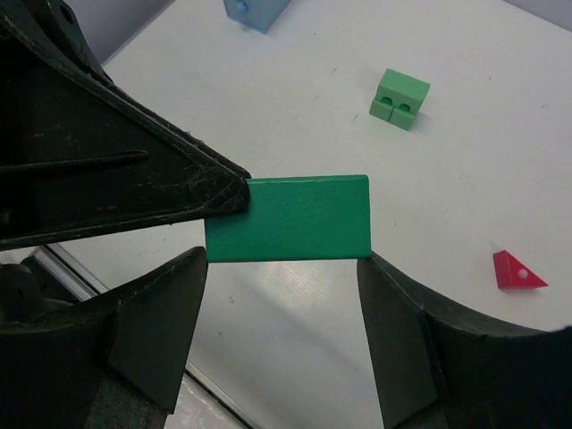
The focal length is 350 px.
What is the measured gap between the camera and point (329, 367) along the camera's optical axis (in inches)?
15.57

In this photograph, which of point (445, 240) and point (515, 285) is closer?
point (515, 285)

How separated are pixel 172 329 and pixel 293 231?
51 millimetres

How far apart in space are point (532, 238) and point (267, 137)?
365mm

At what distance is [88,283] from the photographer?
1.438 feet

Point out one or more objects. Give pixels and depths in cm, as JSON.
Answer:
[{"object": "flat green block", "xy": [286, 219], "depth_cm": 12.4}, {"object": "green cube", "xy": [399, 98], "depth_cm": 44.6}]

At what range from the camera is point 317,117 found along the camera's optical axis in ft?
1.63

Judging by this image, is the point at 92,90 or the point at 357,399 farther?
the point at 357,399

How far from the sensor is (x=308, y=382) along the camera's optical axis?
39.1cm

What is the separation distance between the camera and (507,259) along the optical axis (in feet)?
1.30

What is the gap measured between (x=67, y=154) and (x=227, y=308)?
336mm

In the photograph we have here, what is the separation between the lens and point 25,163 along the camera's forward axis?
11.2 cm

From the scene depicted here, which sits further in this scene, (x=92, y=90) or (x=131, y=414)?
(x=92, y=90)

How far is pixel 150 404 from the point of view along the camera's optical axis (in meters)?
0.10

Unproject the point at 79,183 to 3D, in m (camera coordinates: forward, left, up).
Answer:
(0.115, 0.071, 0.009)

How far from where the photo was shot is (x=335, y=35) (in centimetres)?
54.3

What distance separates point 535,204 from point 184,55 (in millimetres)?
544

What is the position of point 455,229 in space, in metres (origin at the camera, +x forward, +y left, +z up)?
(0.439, -0.203, -0.022)
